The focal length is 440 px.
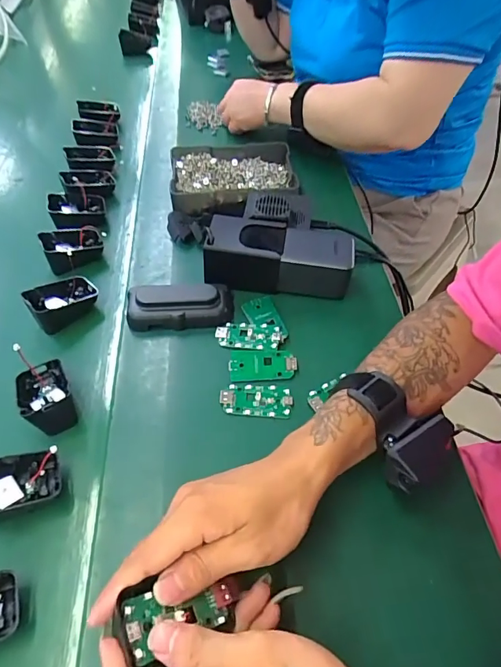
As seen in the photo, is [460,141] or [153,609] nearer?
[153,609]

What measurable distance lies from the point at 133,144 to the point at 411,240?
49.1cm

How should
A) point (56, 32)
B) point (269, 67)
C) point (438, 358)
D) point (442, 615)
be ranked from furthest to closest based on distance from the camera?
1. point (56, 32)
2. point (269, 67)
3. point (438, 358)
4. point (442, 615)

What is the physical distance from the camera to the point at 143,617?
0.243 m

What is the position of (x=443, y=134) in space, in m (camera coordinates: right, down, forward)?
(0.294, -0.304, 0.676)

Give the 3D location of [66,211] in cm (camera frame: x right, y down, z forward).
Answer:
(-23.8, -15.8, 57.2)

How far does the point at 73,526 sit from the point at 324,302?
32.1cm

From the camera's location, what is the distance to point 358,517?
0.336 metres

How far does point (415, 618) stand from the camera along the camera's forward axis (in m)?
0.305

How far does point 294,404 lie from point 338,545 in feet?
0.395

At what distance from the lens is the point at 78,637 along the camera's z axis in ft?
0.978

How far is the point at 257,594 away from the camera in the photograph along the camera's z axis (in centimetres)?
27.4

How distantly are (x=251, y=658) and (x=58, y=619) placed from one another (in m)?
0.162

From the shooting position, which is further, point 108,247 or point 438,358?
point 108,247

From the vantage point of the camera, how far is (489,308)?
1.161 feet

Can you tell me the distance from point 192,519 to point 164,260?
341mm

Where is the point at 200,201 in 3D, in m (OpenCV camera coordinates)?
(-0.062, -0.164, 0.548)

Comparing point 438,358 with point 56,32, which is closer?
point 438,358

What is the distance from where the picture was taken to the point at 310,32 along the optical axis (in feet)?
2.229

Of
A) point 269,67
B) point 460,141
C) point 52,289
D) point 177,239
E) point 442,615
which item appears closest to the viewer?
point 442,615

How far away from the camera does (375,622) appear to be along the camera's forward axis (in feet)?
1.009

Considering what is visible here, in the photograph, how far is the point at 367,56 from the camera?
600 mm

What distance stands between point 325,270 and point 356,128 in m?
0.251
